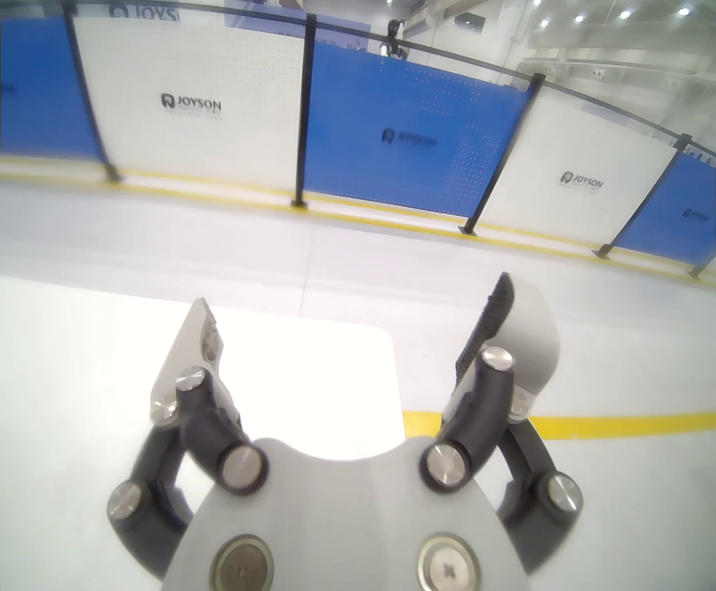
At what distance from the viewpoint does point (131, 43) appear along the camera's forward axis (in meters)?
1.449

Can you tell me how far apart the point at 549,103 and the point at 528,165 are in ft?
1.378

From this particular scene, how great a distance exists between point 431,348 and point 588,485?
794 millimetres

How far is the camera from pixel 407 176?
2.040 m

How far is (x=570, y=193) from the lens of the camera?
2159 millimetres

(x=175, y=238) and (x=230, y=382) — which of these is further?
(x=175, y=238)

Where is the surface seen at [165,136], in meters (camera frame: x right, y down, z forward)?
(-1.349, -1.019, 1.819)

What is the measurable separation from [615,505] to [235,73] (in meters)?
2.845

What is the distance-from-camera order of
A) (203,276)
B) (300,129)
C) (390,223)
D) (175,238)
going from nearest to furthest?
(203,276)
(175,238)
(300,129)
(390,223)

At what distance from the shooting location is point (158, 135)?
180.9cm

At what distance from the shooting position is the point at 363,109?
1754 mm

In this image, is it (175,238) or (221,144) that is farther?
(221,144)

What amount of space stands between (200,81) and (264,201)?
2.690 ft

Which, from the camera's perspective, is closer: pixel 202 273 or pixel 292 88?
pixel 202 273

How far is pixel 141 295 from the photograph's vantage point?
4.053 ft

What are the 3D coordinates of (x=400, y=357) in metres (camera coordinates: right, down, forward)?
(0.200, 0.345, 1.235)

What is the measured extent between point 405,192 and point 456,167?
1.350 feet

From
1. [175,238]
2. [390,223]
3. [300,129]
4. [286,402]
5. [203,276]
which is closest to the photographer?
[286,402]

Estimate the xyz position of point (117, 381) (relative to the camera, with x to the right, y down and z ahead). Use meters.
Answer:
(-0.327, 0.137, 0.347)

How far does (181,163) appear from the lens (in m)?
1.941

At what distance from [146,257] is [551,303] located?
2445 mm

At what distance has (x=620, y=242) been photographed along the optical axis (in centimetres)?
246.9

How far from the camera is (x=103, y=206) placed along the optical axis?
5.519ft
